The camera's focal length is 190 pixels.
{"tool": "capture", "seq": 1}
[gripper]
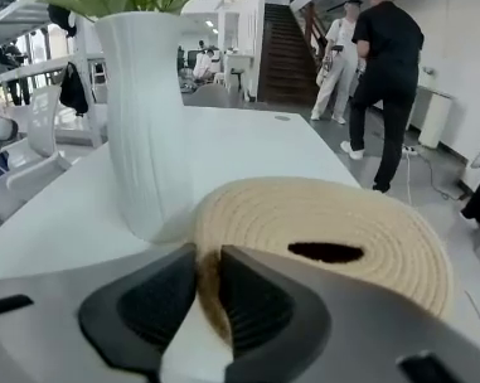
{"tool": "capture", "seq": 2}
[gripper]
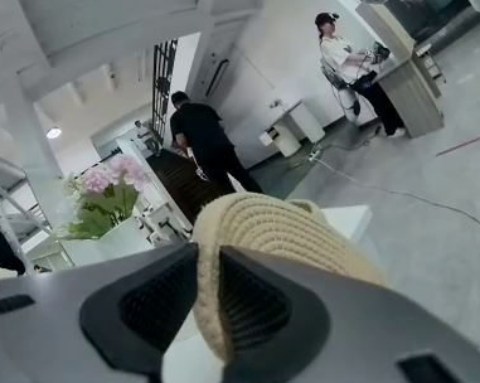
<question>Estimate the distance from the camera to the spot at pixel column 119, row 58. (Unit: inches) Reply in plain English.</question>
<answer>Estimated at 55.6 inches.</answer>
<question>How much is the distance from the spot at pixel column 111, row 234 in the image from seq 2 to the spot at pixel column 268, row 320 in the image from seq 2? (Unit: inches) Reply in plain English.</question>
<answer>Close to 11.4 inches.</answer>
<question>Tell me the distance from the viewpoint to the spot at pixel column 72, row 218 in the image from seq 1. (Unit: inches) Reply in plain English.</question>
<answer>Approximately 8.7 inches.</answer>
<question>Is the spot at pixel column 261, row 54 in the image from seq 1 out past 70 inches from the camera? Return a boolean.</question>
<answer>true</answer>
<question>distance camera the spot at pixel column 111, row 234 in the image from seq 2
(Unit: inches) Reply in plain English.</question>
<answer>About 10.5 inches from the camera.</answer>
